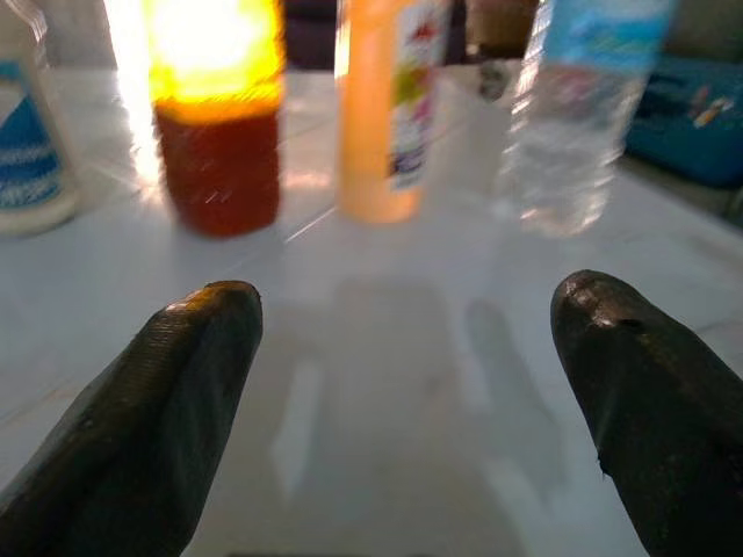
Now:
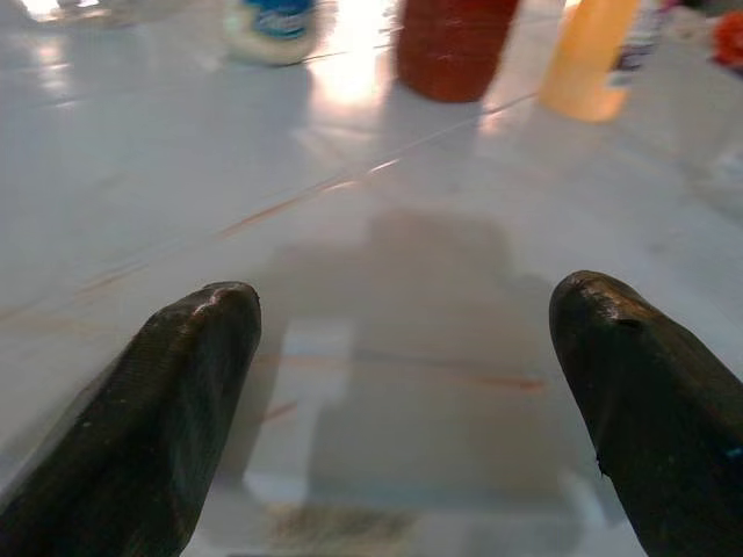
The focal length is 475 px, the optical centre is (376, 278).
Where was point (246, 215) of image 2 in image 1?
out of view
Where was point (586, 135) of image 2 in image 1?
[378, 241]
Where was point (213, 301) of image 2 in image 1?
on the gripper
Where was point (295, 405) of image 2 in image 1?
out of view
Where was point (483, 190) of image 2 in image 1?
hidden
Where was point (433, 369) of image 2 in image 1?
out of view
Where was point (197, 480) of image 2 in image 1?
on the gripper
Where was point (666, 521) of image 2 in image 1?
on the gripper
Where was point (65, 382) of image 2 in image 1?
out of view
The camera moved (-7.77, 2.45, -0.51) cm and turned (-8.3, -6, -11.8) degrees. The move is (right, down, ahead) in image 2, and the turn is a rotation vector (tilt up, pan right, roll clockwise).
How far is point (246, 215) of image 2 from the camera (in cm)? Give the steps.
Same point in image 1: out of view, so can't triangulate
Depth ≈ 15.7 cm
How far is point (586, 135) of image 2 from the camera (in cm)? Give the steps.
Same point in image 1: (378, 241)
Lens distortion: small
Without the rotation = (378, 241) rotated by (8.3, 6, 11.8) degrees = (443, 177)
Disparity in x = 443 - 586 = -143 px
Pixels from centre = 443 - 376 = 67 px
Depth = (focal length * move right - pixels from centre * move ahead) / disparity = (475 * (-7.77) - 67 * (-0.51)) / (-143) = (-3690.75 - (-34.17)) / (-143) = -3656.58 / (-143) = 25.6 cm
